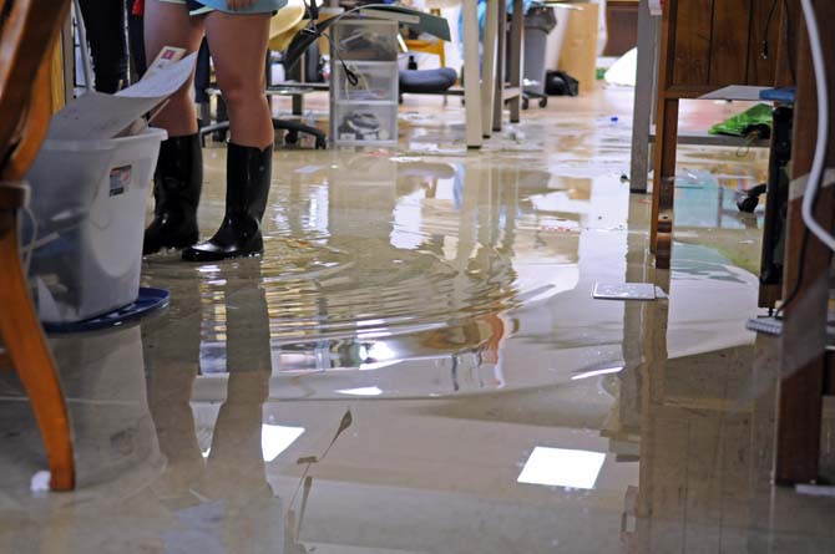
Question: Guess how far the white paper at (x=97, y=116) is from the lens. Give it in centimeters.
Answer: 396.0 cm

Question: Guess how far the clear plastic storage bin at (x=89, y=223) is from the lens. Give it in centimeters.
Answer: 406.9 cm

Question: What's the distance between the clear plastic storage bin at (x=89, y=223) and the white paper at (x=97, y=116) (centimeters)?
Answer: 26.3 cm

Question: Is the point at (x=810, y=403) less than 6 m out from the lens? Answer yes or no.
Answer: yes

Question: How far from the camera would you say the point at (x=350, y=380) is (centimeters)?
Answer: 383.6 cm

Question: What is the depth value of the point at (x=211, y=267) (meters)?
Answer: 4.908 m

